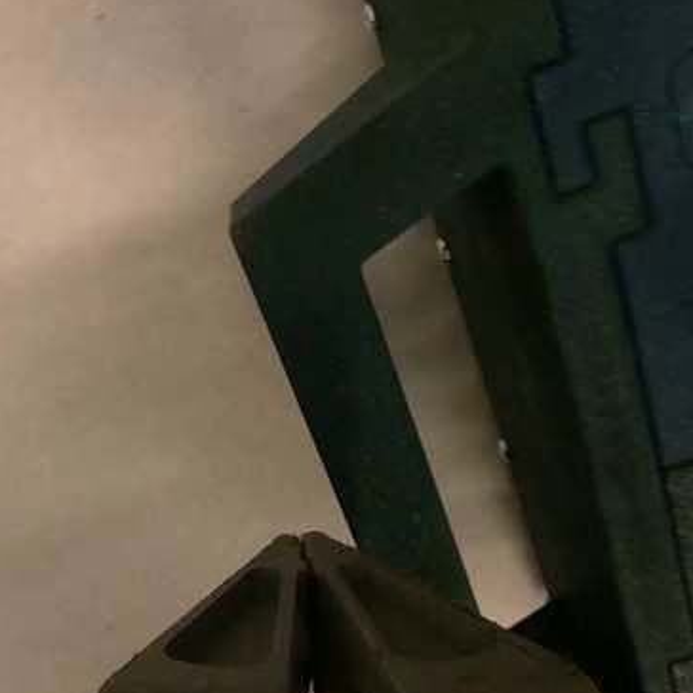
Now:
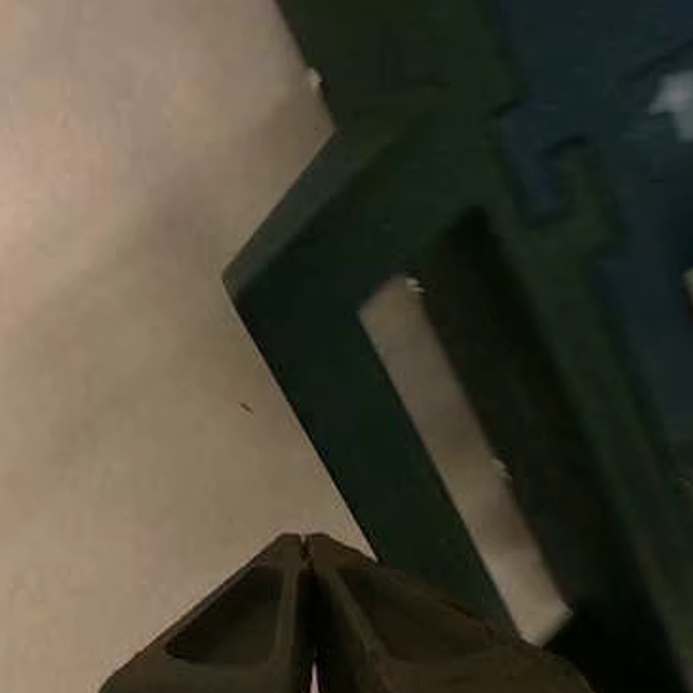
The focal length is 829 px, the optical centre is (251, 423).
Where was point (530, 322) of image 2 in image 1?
moved
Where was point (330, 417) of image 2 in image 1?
moved
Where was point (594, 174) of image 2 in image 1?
moved
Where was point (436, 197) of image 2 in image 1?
moved
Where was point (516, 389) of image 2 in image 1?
moved
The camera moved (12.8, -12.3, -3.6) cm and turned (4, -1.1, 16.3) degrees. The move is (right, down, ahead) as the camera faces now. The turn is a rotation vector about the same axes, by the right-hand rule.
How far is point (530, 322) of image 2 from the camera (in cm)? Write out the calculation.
In image 1: it moved, so can't triangulate
Depth by eye ≈ 12.1 cm
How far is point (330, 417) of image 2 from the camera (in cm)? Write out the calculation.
In image 1: it moved, so can't triangulate
Depth by eye ≈ 12.1 cm
